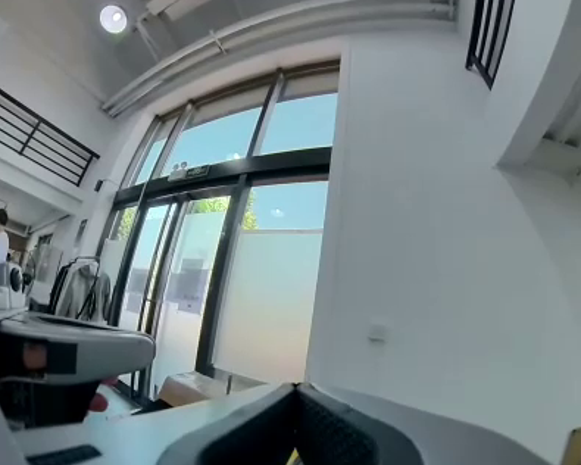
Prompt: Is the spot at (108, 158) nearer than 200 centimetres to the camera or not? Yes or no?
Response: No

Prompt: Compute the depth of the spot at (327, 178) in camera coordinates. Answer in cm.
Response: Approximately 192.6 centimetres.

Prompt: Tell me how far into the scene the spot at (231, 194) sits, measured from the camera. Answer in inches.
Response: 86.3 inches, roughly.

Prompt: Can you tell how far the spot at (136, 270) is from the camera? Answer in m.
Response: About 2.351 metres.

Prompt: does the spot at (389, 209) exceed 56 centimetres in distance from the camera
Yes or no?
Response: Yes

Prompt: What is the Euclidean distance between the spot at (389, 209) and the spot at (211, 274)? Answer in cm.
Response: Around 154.3 centimetres, point to point.

